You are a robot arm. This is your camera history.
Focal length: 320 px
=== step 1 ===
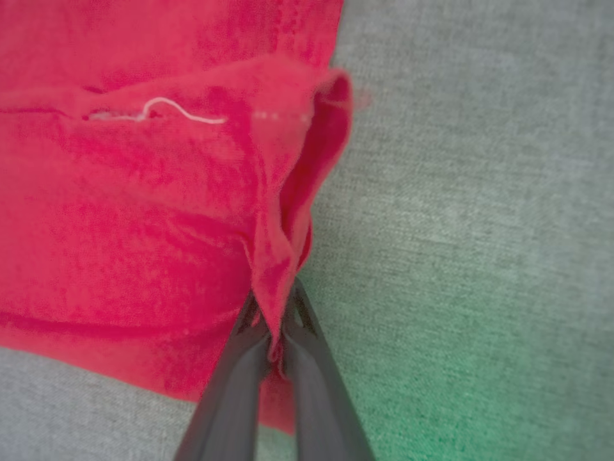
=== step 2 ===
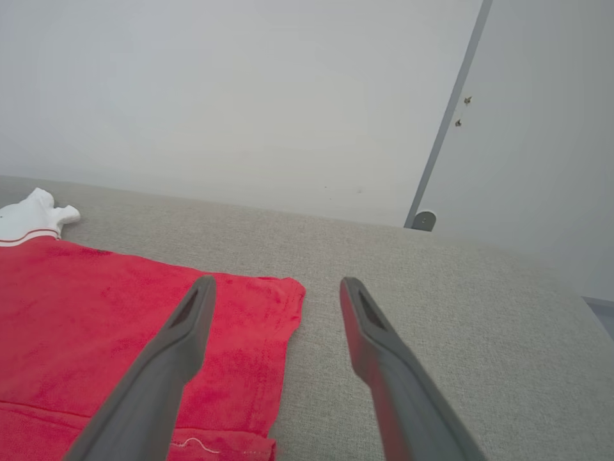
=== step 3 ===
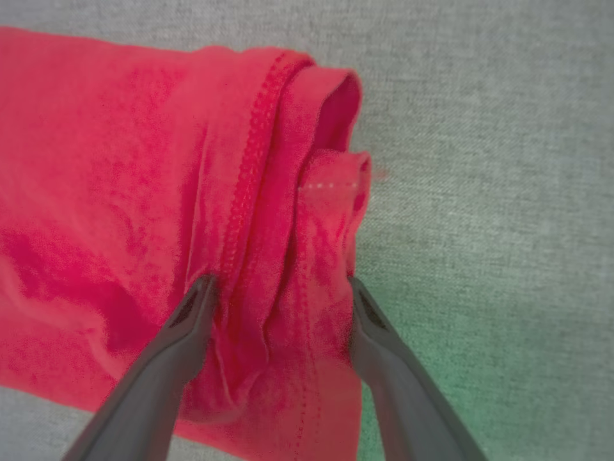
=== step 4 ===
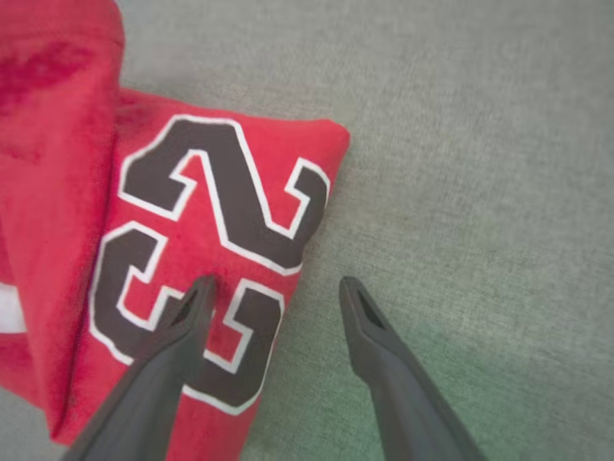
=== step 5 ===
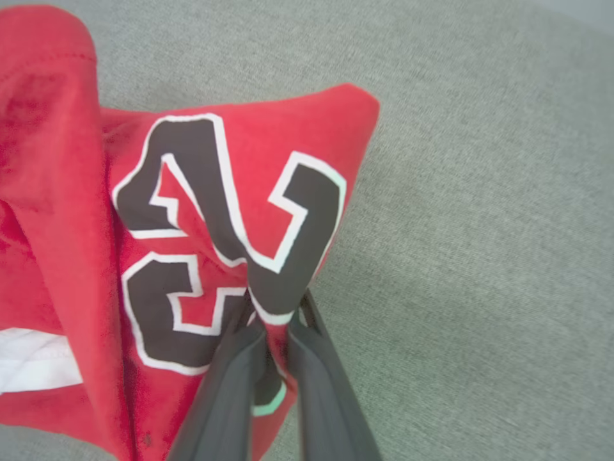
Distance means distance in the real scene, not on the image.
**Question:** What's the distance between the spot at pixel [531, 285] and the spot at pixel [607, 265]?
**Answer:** 0.045 metres

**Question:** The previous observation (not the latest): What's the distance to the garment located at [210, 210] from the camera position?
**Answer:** 0.105 metres

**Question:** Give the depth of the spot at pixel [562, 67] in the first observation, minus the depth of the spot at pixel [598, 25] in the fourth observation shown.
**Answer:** -0.074 metres

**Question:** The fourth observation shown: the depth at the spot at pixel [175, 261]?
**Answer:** 0.103 metres

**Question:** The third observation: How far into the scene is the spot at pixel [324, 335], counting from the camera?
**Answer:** 0.091 metres

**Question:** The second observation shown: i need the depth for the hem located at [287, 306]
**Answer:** 0.288 metres

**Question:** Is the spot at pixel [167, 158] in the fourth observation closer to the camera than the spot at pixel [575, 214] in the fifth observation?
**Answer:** yep

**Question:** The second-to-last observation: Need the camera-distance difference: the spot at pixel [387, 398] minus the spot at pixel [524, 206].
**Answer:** -0.063 metres

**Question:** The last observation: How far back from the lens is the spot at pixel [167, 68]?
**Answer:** 0.189 metres

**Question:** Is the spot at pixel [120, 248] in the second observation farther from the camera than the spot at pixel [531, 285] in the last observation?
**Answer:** yep

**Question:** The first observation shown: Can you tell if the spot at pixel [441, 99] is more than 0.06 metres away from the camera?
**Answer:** yep

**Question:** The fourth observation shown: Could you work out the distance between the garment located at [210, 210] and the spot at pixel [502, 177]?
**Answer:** 0.120 metres

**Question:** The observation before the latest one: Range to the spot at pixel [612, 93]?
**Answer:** 0.150 metres

